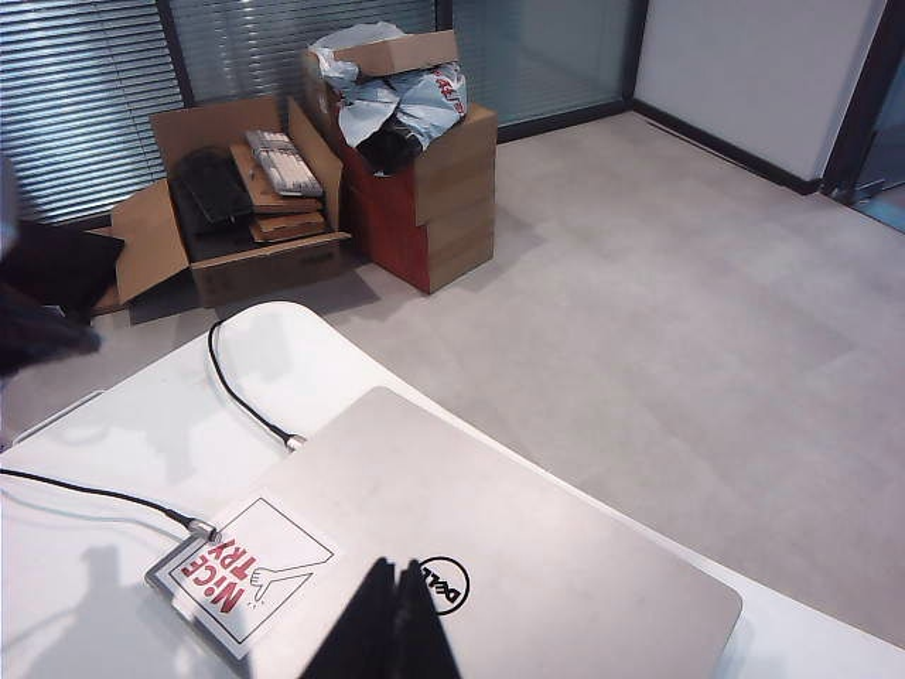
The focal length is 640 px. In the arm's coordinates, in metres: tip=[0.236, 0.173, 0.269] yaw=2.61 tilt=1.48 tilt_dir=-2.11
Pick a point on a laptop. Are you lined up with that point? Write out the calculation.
Laptop: pixel (545, 587)
Where the gripper would land, going straight down: below the picture
Offset right in the picture ≈ 0.070 m
Offset up in the picture ≈ 0.185 m
Picture right, in the arm's axes = (cos(yaw), sin(yaw)) = (cos(2.61), sin(2.61)) = (-0.862, 0.507)
Picture up, in the arm's axes = (-sin(yaw), cos(yaw)) = (-0.507, -0.862)
Move = offset right × picture right + offset up × picture up = 0.070 × (-0.862, 0.507) + 0.185 × (-0.507, -0.862) = (-0.154, -0.124) m
New position = tip + move = (0.236, 0.173) + (-0.154, -0.124) = (0.082, 0.049) m
Length of the move = √((-0.154)² + (-0.124)²) = 0.198 m
Lined up (within 0.02 m)? 0.198 ≥ 0.02, so no
